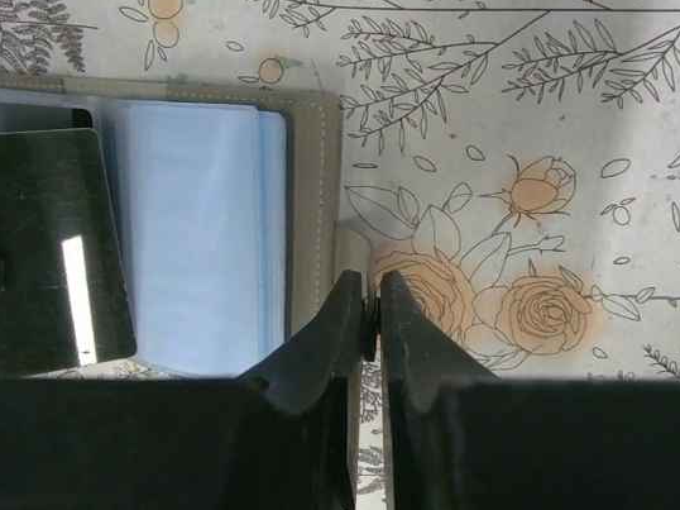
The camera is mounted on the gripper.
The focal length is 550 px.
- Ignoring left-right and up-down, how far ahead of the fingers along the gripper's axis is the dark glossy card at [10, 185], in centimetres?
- 3.0 cm forward.
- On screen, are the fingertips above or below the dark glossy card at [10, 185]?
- The fingertips appear below the dark glossy card at [10, 185] in the picture.
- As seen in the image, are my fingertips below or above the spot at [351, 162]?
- In the image, the fingertips are below the spot at [351, 162].
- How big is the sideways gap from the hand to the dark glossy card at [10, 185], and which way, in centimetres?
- Estimate: 10.9 cm to the left.
